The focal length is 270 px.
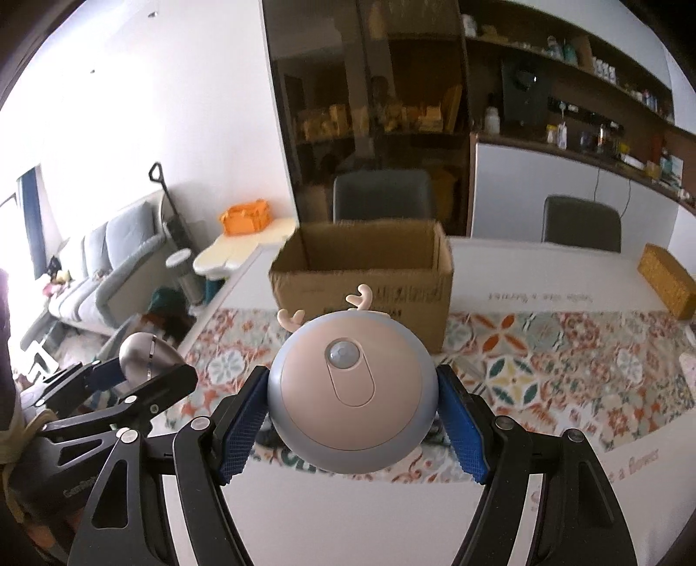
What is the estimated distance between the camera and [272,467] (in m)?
0.272

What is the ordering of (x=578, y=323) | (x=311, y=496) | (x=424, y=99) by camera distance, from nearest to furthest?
(x=311, y=496)
(x=578, y=323)
(x=424, y=99)

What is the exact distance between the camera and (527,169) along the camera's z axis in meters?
0.839

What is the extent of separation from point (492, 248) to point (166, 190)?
6.194 feet

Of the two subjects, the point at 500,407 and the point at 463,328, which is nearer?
the point at 500,407

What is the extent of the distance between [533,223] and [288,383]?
1268 millimetres

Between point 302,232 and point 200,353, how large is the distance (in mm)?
293

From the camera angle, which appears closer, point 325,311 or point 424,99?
point 325,311

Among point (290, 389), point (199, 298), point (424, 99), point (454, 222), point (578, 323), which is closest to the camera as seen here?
point (290, 389)

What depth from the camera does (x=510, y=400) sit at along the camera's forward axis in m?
0.301

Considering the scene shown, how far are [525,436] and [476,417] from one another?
0.061 ft

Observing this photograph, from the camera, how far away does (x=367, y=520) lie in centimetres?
21.5

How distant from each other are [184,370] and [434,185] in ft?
4.153

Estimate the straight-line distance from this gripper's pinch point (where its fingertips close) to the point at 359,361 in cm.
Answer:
3.1

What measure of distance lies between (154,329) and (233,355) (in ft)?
0.762

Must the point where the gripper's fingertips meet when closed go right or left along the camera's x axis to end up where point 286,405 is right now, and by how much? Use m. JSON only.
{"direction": "left", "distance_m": 0.025}

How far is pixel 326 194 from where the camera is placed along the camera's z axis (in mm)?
1269

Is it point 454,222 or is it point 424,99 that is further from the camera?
point 454,222

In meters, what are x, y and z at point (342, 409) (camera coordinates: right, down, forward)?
(-0.003, 0.039, 0.090)

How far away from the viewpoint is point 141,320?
0.444 meters

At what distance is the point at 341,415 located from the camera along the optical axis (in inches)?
3.52

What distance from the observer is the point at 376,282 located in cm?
29.9

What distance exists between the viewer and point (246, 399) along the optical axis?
85mm

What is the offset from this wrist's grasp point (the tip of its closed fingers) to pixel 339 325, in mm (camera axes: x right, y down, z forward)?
(-6, -26, -19)

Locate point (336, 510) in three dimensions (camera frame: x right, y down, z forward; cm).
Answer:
(-1.7, 22.9, 22.7)

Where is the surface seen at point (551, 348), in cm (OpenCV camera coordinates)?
(33.2, 8.1, 35.0)

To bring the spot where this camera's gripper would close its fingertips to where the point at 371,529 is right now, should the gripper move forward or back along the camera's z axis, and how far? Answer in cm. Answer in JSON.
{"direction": "forward", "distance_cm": 7.6}
